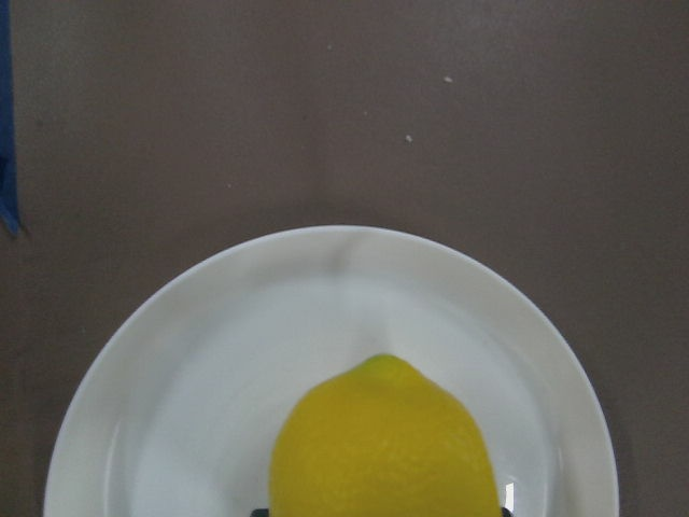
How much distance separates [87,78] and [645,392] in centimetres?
24.1

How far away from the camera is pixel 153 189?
18.2 centimetres

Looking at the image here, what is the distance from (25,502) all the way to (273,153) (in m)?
0.150

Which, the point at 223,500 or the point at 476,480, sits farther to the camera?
the point at 223,500

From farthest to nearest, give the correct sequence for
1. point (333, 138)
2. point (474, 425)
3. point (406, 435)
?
point (333, 138), point (474, 425), point (406, 435)

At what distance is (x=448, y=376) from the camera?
0.182m

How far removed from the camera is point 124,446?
168mm

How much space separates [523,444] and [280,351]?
0.094 meters

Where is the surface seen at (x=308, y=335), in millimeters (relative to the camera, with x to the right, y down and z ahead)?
(-13, 26, 179)

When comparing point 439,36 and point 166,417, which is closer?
point 166,417

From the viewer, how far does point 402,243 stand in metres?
0.173

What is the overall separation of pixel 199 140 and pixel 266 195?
0.104 ft

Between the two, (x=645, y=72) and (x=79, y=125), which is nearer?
(x=79, y=125)

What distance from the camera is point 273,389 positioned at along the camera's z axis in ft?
0.580

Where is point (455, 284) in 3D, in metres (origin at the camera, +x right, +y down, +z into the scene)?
(0.039, 0.008, 0.177)

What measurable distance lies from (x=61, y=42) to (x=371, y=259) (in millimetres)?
138

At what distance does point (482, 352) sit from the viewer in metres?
0.181

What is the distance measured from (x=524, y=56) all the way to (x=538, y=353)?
0.115 m

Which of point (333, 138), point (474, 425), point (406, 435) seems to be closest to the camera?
point (406, 435)

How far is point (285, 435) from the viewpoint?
5.75 inches

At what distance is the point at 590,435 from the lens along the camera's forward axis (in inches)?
6.90

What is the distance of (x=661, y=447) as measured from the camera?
191mm

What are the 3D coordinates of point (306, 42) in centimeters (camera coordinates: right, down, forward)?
(-1.5, -8.3, 19.0)
